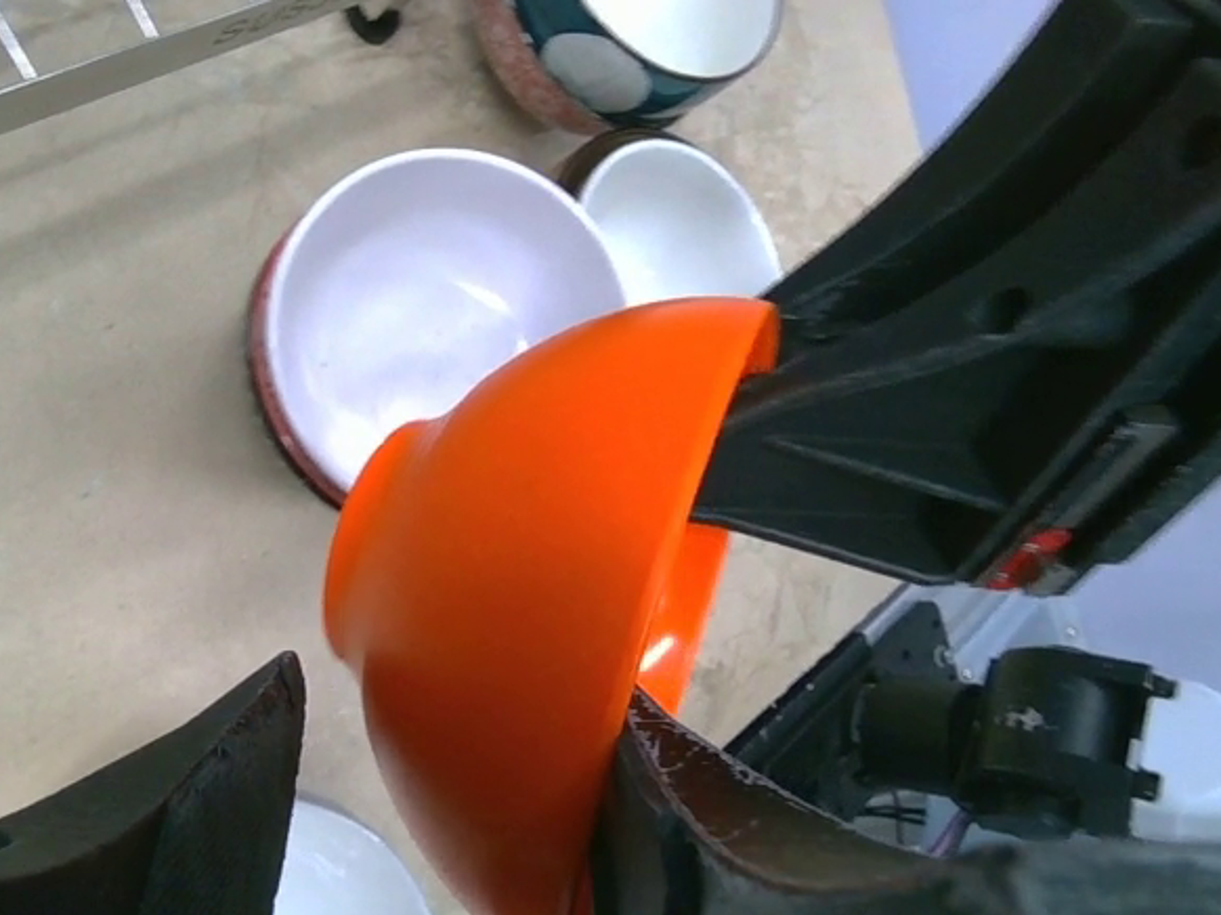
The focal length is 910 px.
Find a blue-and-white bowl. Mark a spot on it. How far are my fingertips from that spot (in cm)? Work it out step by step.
Where the fingertips would meet: at (442, 665), depth ≈ 14.8 cm
Blue-and-white bowl: at (640, 53), depth ≈ 31.9 cm
Forward = object depth - fingertip depth = 31.9 - 14.8 = 17.1 cm
Right of the fingertips ≈ 6.1 cm
Down from the fingertips ≈ -18.8 cm
Straight-line distance = √(forward² + right² + down²) = √(17.1² + 6.1² + (-18.8)²) = 26.1 cm
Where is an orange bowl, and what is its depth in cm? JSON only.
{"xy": [523, 565], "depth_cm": 11.1}
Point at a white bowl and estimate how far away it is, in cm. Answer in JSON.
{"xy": [670, 208], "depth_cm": 37.2}
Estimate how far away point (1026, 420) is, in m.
0.17
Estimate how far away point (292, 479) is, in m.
0.33
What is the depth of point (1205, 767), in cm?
36.7
